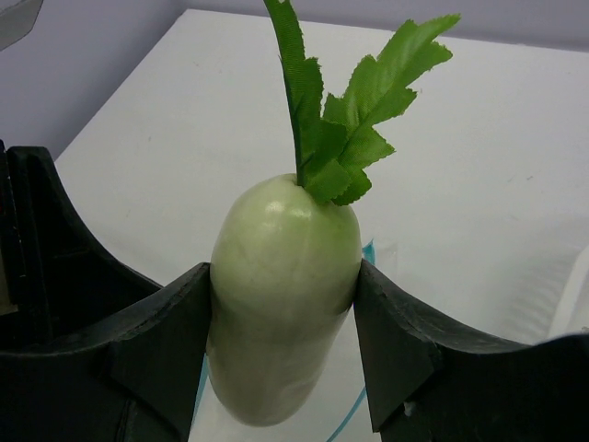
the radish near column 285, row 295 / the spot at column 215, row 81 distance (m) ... 0.54
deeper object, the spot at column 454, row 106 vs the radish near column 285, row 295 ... spot at column 454, row 106
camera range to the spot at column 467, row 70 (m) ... 0.45
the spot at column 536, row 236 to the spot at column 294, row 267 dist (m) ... 0.32
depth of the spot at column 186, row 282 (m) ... 0.12
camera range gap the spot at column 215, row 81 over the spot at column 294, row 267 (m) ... 0.46
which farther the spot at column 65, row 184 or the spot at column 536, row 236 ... spot at column 65, row 184
